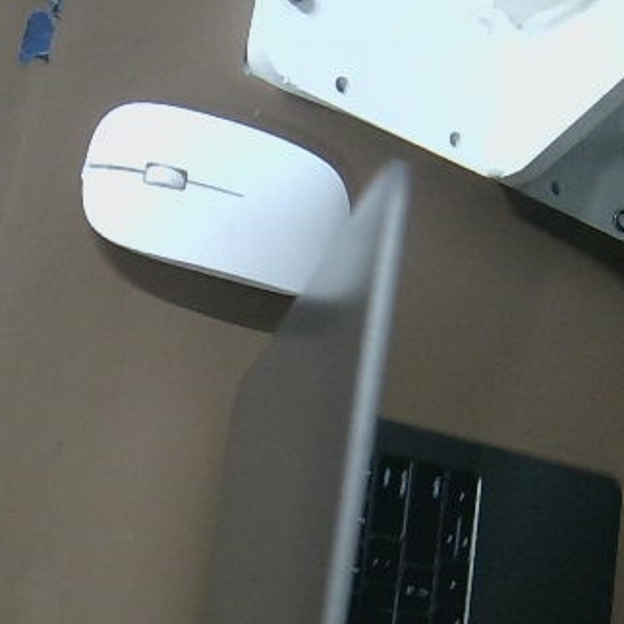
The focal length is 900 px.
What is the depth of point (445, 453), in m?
0.382
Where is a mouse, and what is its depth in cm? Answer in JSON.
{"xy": [198, 190], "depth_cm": 33.4}
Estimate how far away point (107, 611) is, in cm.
32.6
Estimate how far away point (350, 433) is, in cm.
16.7
